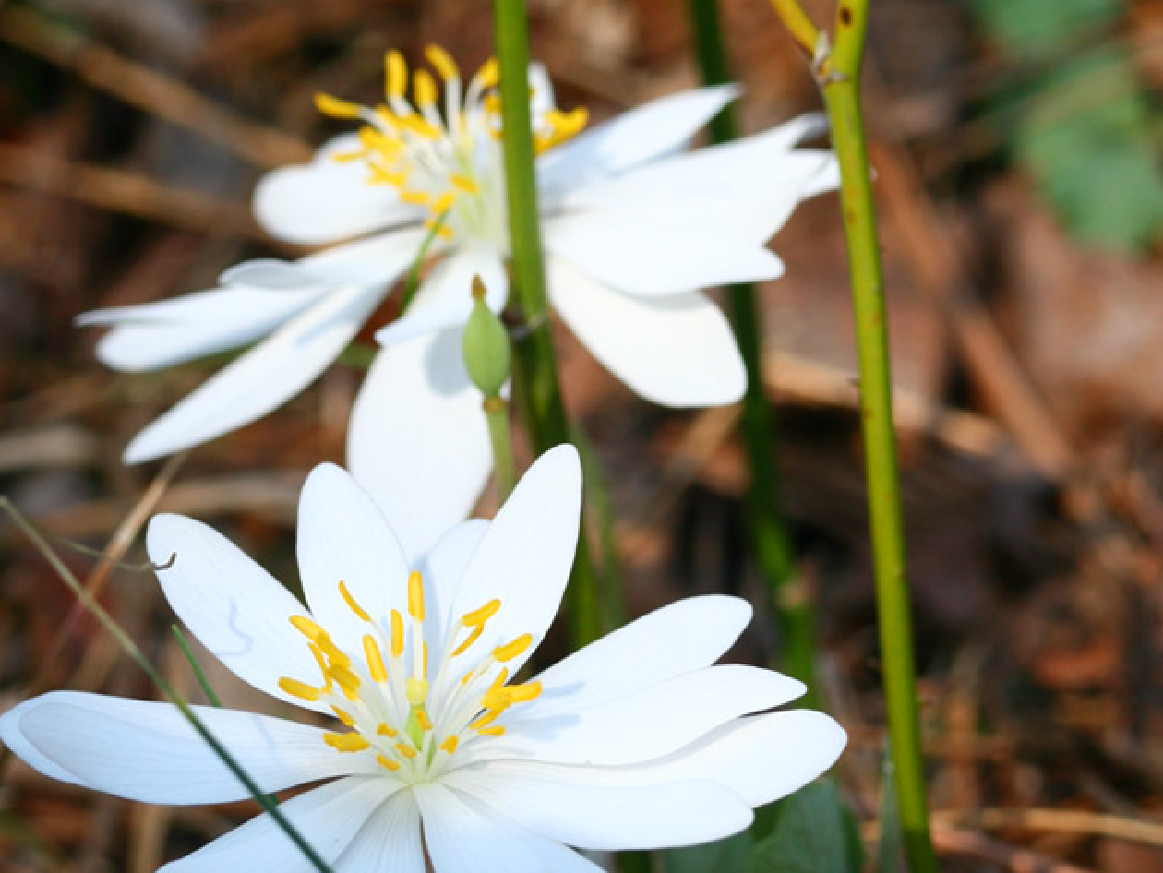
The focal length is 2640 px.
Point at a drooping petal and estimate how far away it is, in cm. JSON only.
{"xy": [163, 748], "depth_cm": 13.1}
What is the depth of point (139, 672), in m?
0.22
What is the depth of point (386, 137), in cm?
16.8
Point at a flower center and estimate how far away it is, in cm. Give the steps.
Pixel: (445, 144)
Edge pixels: (318, 95), (541, 154)
Size in pixels = √((541 - 318)² + (154 - 95)²) = 231 px
True size ≈ 1.5 cm
Depth = focal length × true size / size in pixels = 2640 × 1.5 / 231 = 17.1 cm
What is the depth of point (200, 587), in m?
0.14
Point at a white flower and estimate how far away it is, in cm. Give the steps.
Pixel: (425, 748)
Edge pixels: (34, 766), (833, 724)
Size in pixels = √((833 - 34)² + (766 - 724)²) = 800 px
True size ≈ 4.0 cm
Depth = focal length × true size / size in pixels = 2640 × 4.0 / 800 = 13.2 cm
